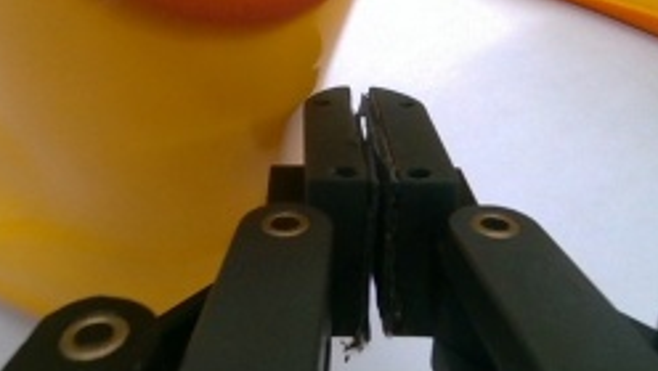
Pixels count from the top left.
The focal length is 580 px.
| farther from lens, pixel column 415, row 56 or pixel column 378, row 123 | Pixel column 415, row 56 |
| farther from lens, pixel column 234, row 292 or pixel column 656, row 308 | Pixel column 656, row 308 |
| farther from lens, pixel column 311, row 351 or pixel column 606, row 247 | Pixel column 606, row 247 |
